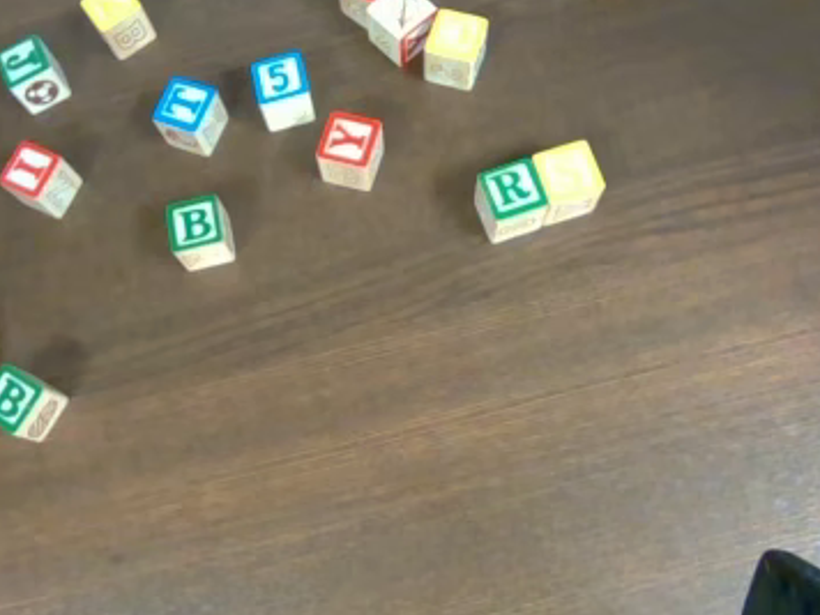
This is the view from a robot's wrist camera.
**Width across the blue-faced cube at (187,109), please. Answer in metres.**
0.039 m

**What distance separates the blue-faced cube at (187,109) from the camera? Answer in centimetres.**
43.7 cm

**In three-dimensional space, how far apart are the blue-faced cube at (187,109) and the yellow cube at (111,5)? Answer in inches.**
3.7 in

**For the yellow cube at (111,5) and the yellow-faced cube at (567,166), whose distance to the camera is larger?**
The yellow cube

